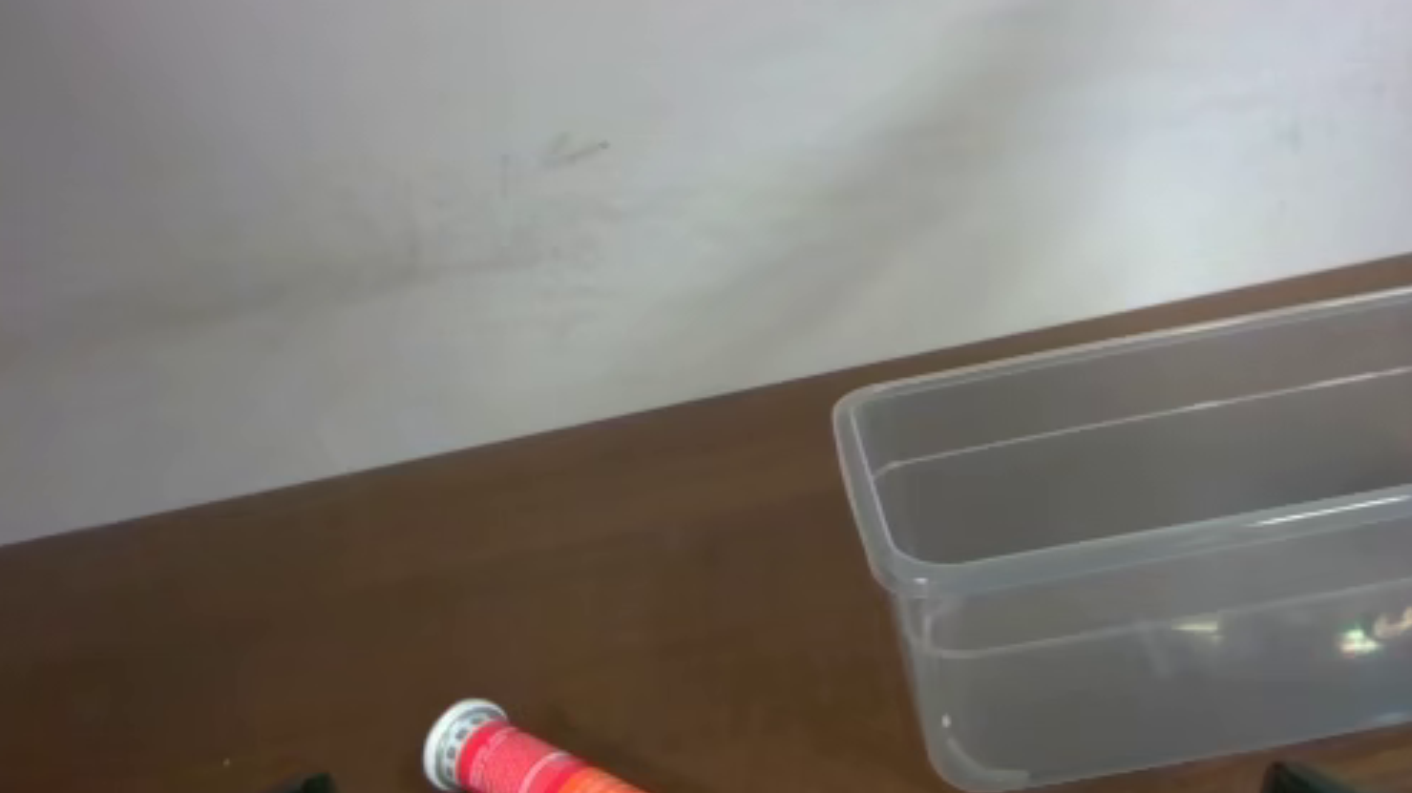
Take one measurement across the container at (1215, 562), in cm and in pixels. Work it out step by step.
Real size ~ 15.0 cm
Edges: (1257, 315), (1331, 735)
Size in pixels = sqrt((1331 - 1257)**2 + (735 - 315)**2) = 426 px
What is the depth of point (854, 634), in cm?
38.7
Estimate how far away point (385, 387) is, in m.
0.60
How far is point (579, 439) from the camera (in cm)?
60.1
